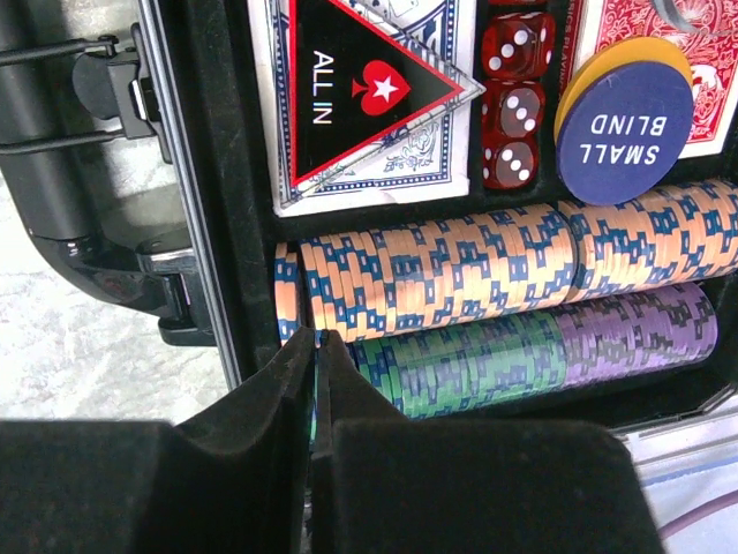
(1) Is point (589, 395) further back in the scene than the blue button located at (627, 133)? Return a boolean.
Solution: True
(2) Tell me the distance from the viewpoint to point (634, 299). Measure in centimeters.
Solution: 21.4 cm
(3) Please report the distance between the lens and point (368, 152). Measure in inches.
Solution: 6.1 in
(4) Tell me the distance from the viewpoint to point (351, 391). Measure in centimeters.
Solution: 9.2 cm
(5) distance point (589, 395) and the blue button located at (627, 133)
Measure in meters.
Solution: 0.118 m
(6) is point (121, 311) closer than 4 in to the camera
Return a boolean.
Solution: False
